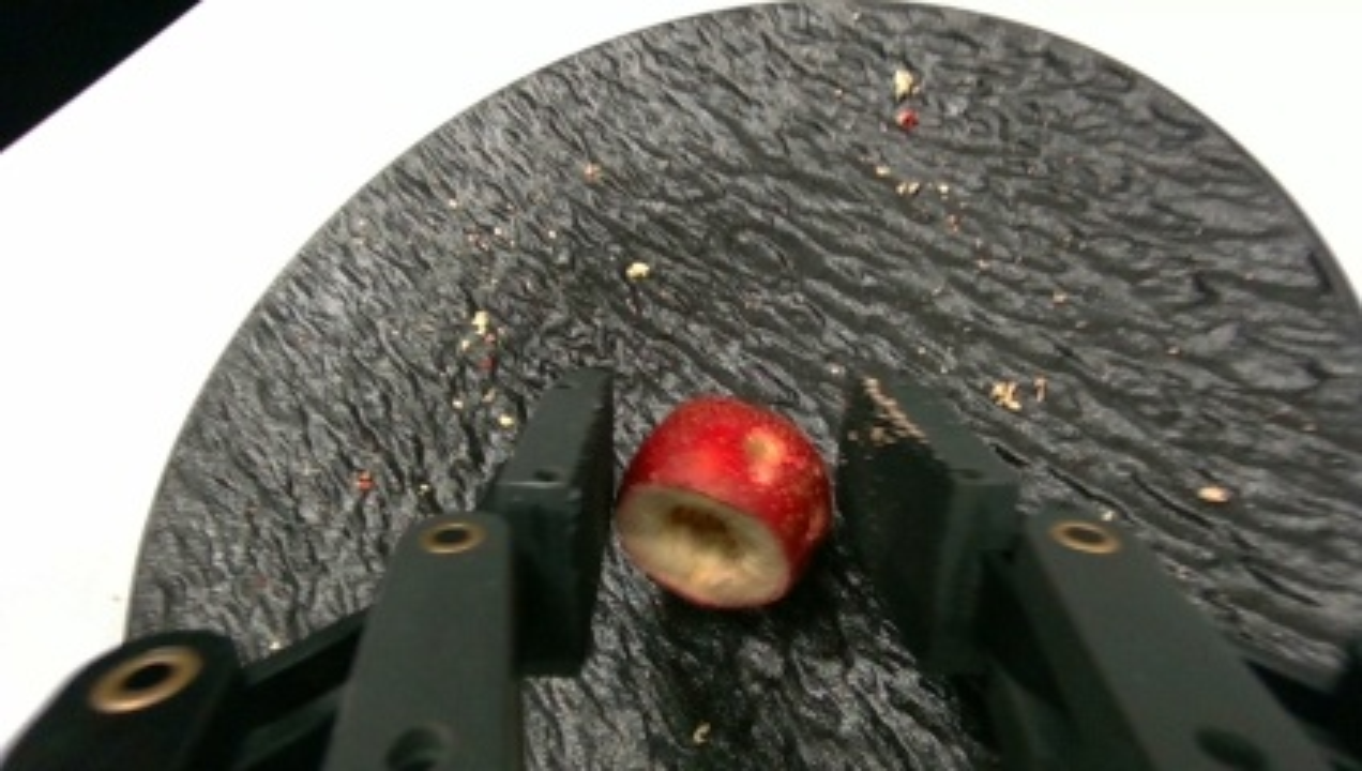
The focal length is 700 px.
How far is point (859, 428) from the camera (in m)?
0.091
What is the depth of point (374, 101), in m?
0.259
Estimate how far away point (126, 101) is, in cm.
32.8
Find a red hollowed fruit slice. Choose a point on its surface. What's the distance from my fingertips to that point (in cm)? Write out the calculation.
Where the fingertips would meet: at (734, 426), depth ≈ 11.2 cm
Red hollowed fruit slice: at (724, 489), depth ≈ 8.4 cm
Ahead = object depth − fingertip depth = 8.4 − 11.2 = -2.8 cm
Right of the fingertips ≈ -0.3 cm
Down from the fingertips ≈ 0.6 cm
Total distance = √(ahead² + right² + down²) = √((-2.8)² + (-0.3)² + 0.6²) = 2.9 cm
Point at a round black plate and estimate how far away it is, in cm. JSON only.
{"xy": [1058, 239], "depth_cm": 11.7}
